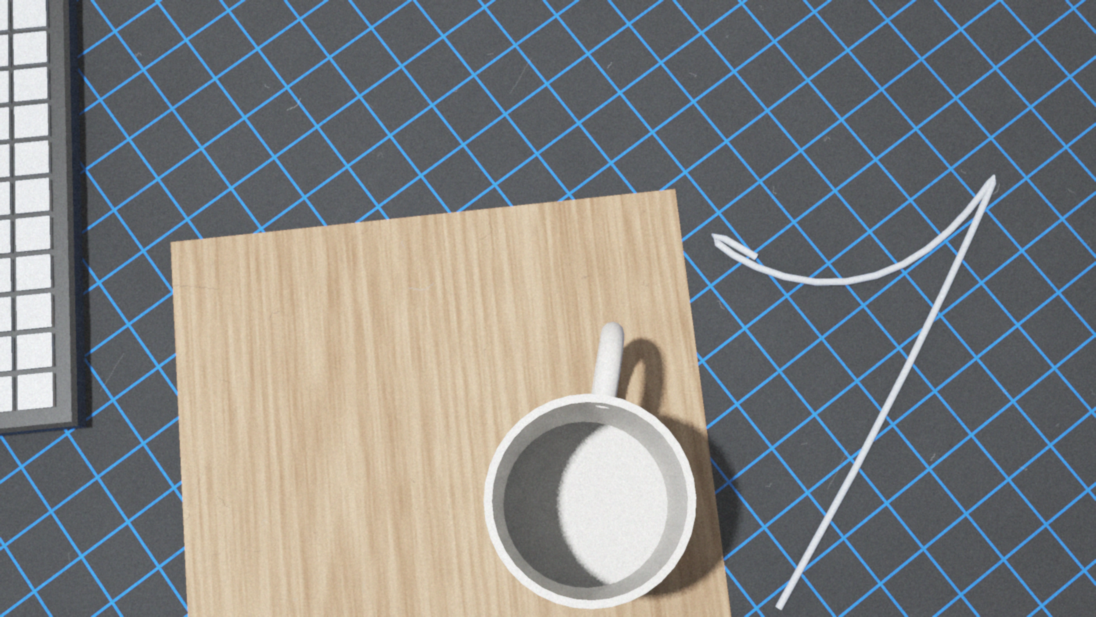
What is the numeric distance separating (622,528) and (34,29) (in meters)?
0.380

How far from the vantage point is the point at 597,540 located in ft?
1.748

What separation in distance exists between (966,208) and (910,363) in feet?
0.272

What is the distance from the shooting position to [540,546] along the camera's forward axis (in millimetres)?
533

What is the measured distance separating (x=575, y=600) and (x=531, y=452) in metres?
0.111

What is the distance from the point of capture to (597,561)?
53.1cm

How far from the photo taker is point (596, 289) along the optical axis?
22.00 inches

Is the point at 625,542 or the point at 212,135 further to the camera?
the point at 212,135

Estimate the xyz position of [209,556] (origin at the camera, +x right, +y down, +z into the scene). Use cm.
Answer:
(-15.8, 11.6, 53.8)

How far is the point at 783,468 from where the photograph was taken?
1.780ft

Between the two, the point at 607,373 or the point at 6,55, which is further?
the point at 6,55

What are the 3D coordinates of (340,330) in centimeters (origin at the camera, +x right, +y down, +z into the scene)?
(-10.0, 1.1, 55.7)

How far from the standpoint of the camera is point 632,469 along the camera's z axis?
539mm

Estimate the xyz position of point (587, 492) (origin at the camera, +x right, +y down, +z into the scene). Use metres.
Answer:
(0.018, 0.086, 0.537)

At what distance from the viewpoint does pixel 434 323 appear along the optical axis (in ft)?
1.826

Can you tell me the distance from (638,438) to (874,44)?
23.5 centimetres

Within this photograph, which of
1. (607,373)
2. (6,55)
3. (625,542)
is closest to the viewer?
(607,373)

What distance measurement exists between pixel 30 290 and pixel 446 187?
204mm

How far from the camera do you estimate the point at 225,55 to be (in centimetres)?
58.4

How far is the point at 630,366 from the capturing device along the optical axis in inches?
21.72

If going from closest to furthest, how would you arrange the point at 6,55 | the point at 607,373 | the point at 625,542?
the point at 607,373
the point at 625,542
the point at 6,55

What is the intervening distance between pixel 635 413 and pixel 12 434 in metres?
0.303
